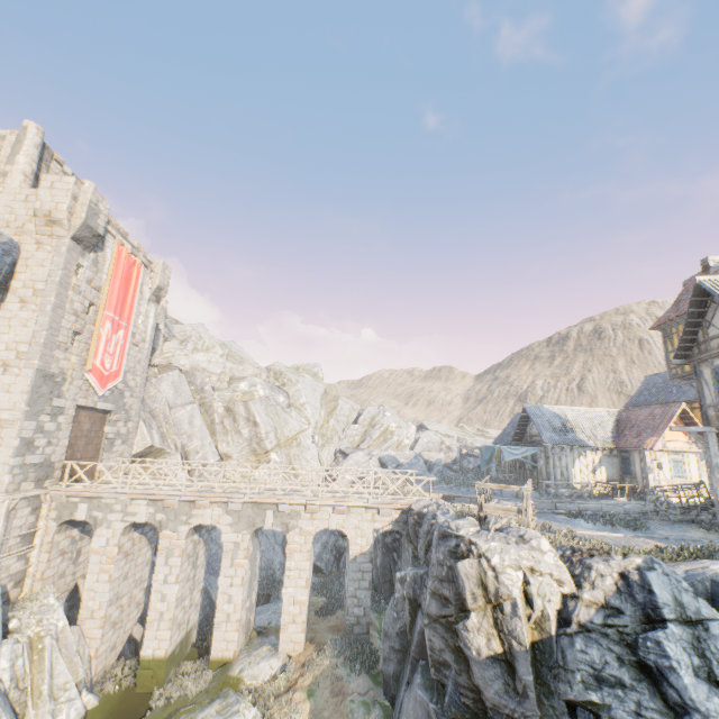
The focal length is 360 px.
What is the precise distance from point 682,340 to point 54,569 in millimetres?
30497

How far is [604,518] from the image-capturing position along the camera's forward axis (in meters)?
15.3

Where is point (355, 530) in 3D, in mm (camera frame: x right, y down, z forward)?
(-193, 8399, 17625)

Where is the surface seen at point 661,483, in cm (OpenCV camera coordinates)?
(1965, 809, 2342)

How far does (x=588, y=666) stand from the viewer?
7566 millimetres

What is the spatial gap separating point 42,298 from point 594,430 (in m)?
35.0

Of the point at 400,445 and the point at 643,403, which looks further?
the point at 400,445

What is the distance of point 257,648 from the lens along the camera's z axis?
55.8ft

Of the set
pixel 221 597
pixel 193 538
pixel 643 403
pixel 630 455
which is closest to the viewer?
pixel 221 597

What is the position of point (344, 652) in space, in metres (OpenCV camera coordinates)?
(-0.66, 12.66, 15.55)

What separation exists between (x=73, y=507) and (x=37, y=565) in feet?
9.02

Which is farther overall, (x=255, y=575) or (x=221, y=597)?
(x=255, y=575)

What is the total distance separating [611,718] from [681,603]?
113 inches

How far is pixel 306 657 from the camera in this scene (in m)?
15.9

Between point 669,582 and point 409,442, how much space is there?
31794 millimetres

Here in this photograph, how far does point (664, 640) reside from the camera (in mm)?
7324

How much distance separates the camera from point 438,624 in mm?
11016

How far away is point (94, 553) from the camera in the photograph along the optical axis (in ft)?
54.7

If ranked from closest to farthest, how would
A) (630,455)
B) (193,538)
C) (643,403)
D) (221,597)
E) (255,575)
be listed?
(221,597), (193,538), (255,575), (630,455), (643,403)

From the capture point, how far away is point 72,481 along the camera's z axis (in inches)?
744

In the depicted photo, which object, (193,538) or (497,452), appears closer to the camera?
(193,538)

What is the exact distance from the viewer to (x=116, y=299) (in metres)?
20.8

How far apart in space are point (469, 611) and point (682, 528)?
38.3ft
